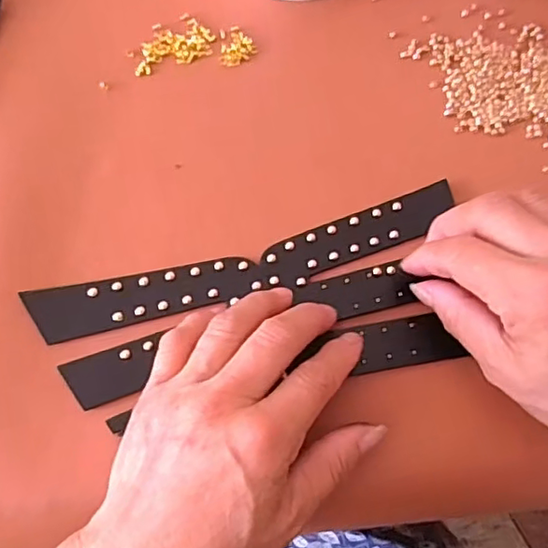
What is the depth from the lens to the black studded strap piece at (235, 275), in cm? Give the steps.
Edge pixels: (30, 319), (453, 204)
Real size parallel to the image plane ≈ 21.9 cm
Apparent size = √((453 - 30)² + (319 - 204)²) = 438 px
Focal length ≈ 600 px
Depth = focal length · real size / apparent size = 600 · 21.9 / 438 = 30.0 cm
